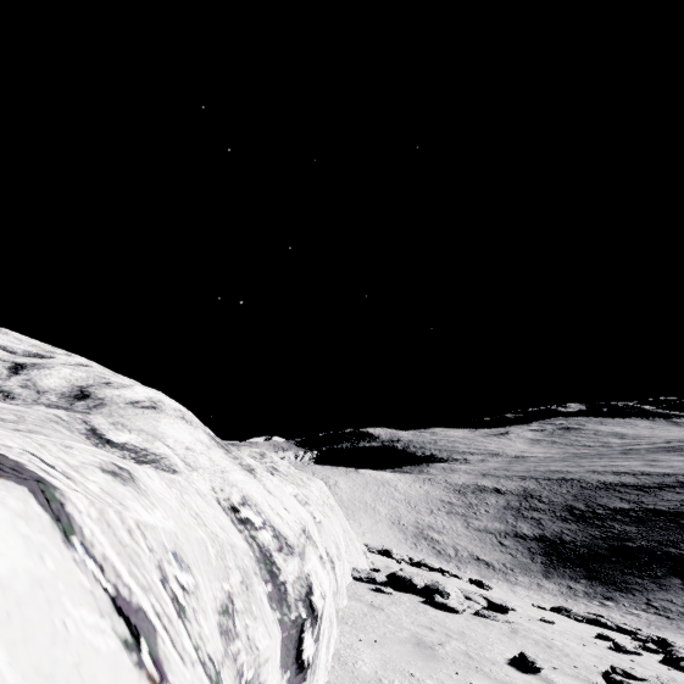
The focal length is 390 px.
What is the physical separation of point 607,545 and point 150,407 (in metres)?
75.5

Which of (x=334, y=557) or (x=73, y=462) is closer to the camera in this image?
(x=73, y=462)

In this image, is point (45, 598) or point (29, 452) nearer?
point (45, 598)

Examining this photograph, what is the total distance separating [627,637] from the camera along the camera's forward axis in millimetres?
14039

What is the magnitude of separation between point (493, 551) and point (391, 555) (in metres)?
49.2

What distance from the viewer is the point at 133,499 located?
2.31 meters

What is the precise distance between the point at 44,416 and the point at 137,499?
1.68 metres

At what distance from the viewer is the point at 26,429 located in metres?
2.49

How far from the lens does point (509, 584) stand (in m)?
48.9

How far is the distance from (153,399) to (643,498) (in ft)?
328

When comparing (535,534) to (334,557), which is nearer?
(334,557)

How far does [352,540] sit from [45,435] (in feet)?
45.5

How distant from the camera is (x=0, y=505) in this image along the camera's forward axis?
51.8 inches

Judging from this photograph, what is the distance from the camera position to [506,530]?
67772 millimetres

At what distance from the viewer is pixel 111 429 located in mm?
3989

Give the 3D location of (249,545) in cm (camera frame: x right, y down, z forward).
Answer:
(-88, 197, 370)

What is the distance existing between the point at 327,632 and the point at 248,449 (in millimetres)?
7363

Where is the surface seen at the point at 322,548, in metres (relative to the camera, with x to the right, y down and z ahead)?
(-0.26, 2.86, 5.28)

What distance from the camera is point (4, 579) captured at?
1122 mm

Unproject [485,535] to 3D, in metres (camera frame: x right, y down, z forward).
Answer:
(25.35, 34.14, 65.74)

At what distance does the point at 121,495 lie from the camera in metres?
2.24

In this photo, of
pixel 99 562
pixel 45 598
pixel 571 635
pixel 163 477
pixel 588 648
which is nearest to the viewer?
pixel 45 598

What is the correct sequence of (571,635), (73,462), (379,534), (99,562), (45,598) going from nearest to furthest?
1. (45,598)
2. (99,562)
3. (73,462)
4. (571,635)
5. (379,534)
